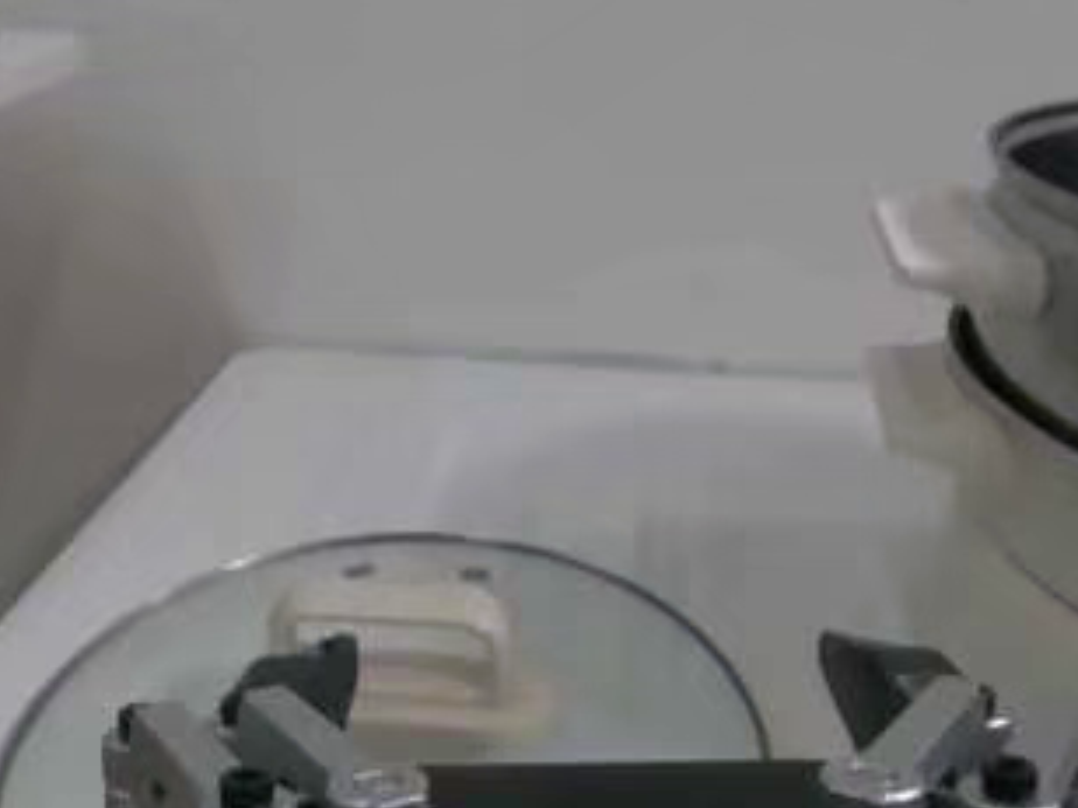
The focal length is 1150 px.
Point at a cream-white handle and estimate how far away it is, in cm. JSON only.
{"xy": [960, 257], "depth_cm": 37.1}
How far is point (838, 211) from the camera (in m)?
0.710
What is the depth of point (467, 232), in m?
0.740
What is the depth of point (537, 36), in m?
0.687
